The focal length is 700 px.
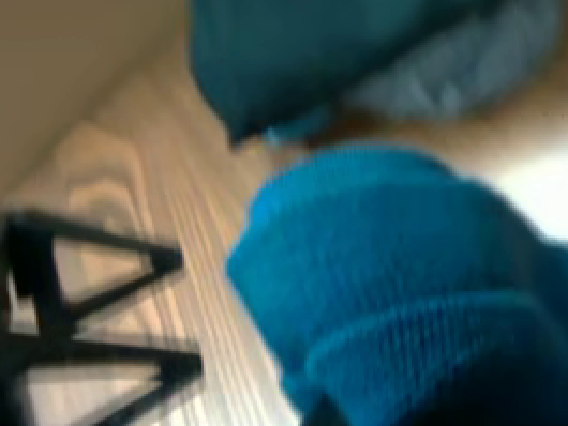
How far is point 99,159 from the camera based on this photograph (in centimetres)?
79.6

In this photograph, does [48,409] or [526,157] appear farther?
[48,409]

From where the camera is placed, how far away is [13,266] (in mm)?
337

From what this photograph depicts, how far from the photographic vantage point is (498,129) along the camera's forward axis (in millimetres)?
477

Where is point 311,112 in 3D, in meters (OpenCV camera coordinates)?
(0.023, -0.077, 0.531)

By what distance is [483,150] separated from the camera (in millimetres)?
475

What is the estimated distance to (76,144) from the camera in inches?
33.31

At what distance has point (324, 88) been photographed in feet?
1.649

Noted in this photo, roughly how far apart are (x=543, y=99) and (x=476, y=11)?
8.5 centimetres

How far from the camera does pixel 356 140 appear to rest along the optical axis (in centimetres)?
55.8

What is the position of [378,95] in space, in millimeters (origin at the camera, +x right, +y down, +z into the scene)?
(72, -89, 515)

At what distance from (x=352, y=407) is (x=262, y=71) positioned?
446 mm

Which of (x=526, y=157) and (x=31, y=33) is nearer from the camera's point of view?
(x=526, y=157)

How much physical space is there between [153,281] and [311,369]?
0.898ft

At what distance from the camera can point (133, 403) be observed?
259 mm

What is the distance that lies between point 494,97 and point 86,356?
35.2cm

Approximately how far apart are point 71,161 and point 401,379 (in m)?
0.795

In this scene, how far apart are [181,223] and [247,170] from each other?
7.9cm

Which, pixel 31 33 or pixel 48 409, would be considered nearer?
pixel 48 409

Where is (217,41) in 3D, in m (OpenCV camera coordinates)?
(-0.050, -0.134, 0.542)

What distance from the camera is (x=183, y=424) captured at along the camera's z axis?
0.523 meters

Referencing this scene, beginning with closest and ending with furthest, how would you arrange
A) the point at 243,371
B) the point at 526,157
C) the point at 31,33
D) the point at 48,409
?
the point at 526,157
the point at 243,371
the point at 48,409
the point at 31,33

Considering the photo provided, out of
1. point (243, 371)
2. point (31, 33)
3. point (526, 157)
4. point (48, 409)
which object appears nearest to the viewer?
point (526, 157)
